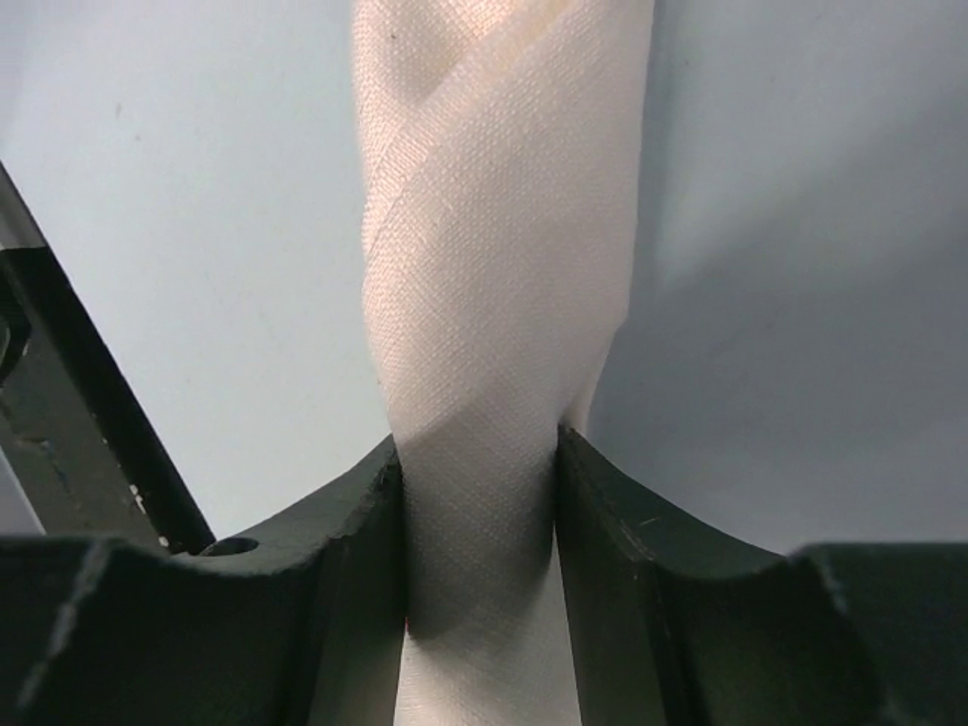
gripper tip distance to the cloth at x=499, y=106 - 0.08 m
